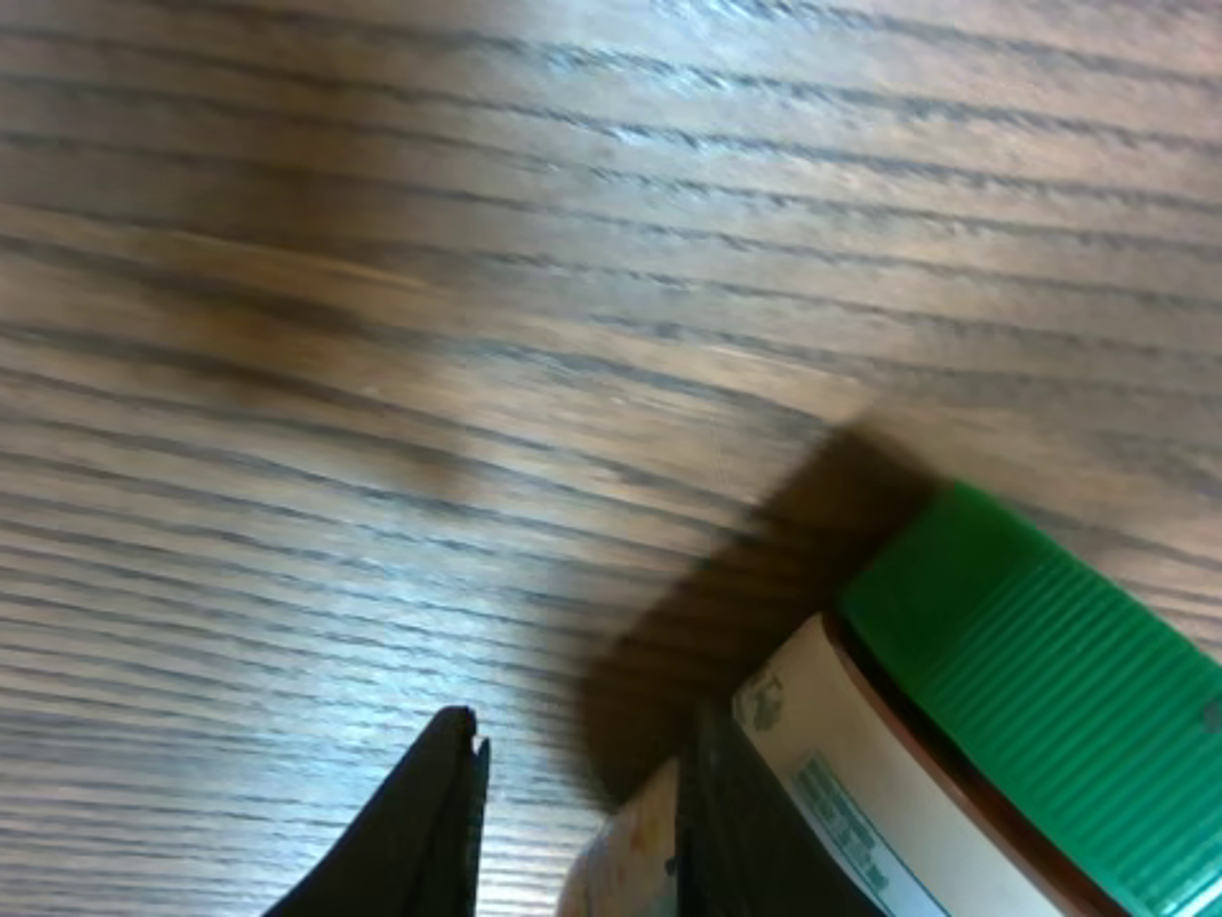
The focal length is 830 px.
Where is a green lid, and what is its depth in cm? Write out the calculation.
Location: (1172, 780)
Edge pixels: (1042, 828), (1188, 645)
Size in the image = √((1188 − 1042)² + (828 − 645)²) = 234 px
Real size ≈ 2.4 cm
Depth = focal length × real size / size in the image = 830 × 2.4 / 234 = 8.5 cm
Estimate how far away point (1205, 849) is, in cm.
7.7
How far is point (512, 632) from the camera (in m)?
0.124
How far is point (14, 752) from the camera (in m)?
0.120
